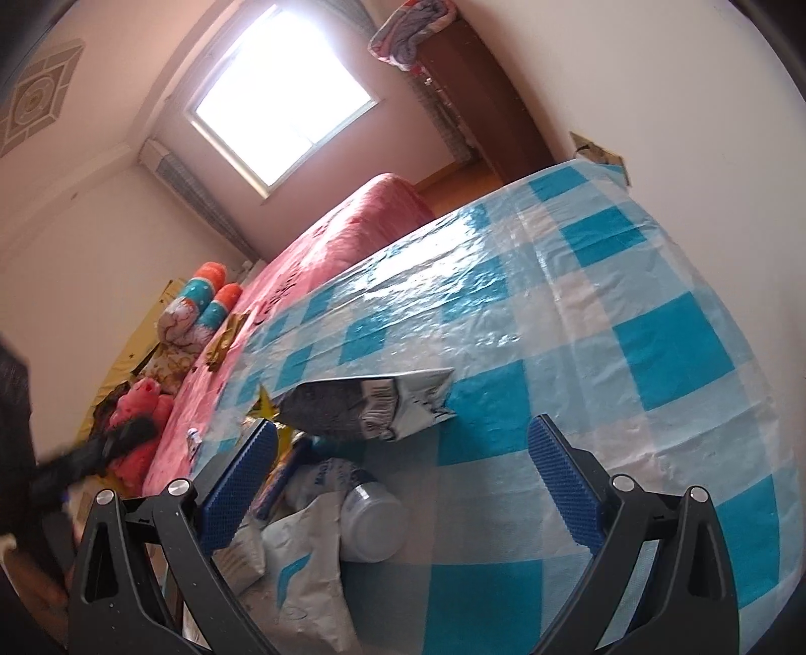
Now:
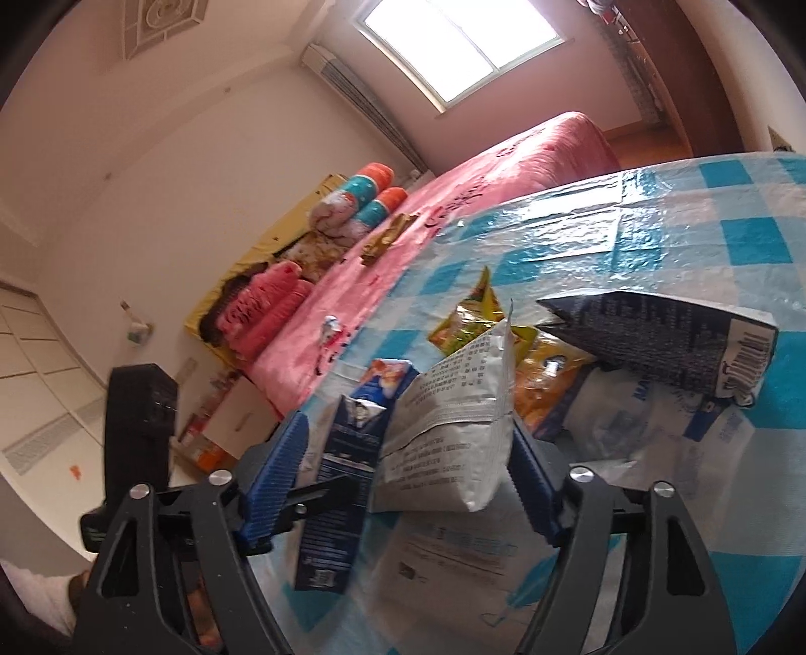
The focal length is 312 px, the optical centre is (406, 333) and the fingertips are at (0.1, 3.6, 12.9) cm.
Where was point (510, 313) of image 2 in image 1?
[280, 414]
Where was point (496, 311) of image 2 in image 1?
[274, 414]
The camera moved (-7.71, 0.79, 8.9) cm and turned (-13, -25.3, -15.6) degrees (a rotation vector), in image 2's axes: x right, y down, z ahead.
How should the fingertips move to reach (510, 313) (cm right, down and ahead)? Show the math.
Same point in image 1: (280, 414)
Lens distortion: too large to triangulate
Estimated depth: about 22.6 cm
Right of the camera: about 7.9 cm
Down from the camera: about -1.5 cm
From the fingertips = (right, down, depth) - fingertips = (7.9, -1.5, 22.6) - (0.1, 3.6, 12.9) = (7.8, -5.1, 9.7) cm
Would closing now pinch that exact spot? no
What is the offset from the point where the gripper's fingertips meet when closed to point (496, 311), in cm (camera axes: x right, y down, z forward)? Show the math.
Same point in image 1: (274, 414)
Lens distortion: too large to triangulate
Estimated depth: about 23.8 cm
Right of the camera: about 7.2 cm
Down from the camera: about -1.7 cm
From the fingertips = (right, down, depth) - fingertips = (7.2, -1.7, 23.8) - (0.1, 3.6, 12.9) = (7.1, -5.3, 10.9) cm
Would closing now pinch that exact spot? no
